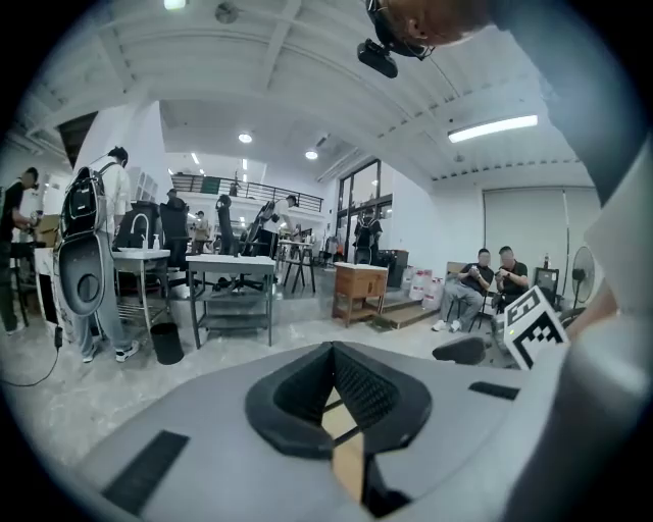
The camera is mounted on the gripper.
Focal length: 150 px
Question: Which of the spot at pixel (369, 306) and the spot at pixel (350, 307) is the camera farther from?
Answer: That would be the spot at pixel (369, 306).

Question: How far is the spot at pixel (291, 260) from where the picture was taken?
Answer: Roughly 2.15 meters from the viewpoint.

Question: Camera distance of the spot at pixel (428, 205)?
Answer: 3.22 meters or so.

Question: Quick one: depth of the spot at pixel (432, 223)?
Answer: The depth is 3.16 meters.

Question: How much more depth does the spot at pixel (400, 265) have than the spot at pixel (402, 299)?
Answer: I'd say 0.77 meters.

Question: what is distance between the spot at pixel (400, 265) and the spot at pixel (369, 306)
Answer: Around 1.60 meters.

